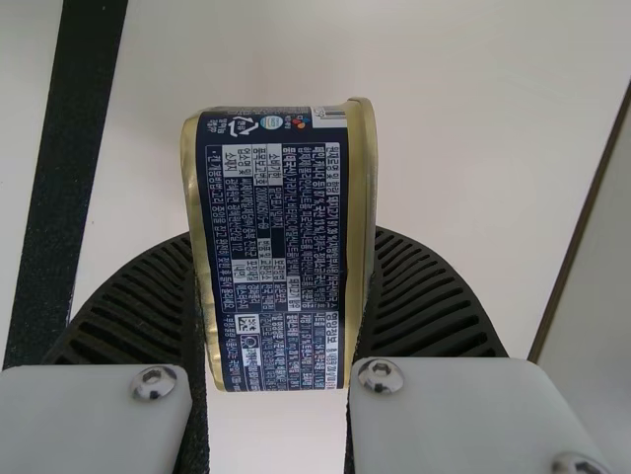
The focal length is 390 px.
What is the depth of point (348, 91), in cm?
21.5
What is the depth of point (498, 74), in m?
0.238
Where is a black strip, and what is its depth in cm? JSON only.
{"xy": [91, 27], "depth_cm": 17.6}
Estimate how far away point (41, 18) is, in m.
0.171
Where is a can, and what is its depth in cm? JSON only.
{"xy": [279, 178], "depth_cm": 9.3}
